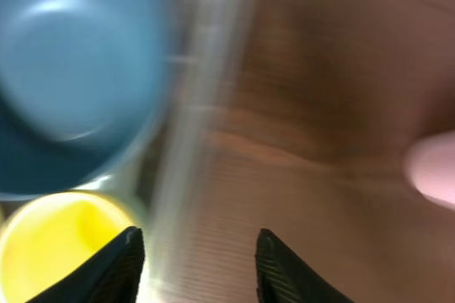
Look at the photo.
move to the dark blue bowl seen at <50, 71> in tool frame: 12.4 cm left, 3.7 cm up, 16.3 cm forward
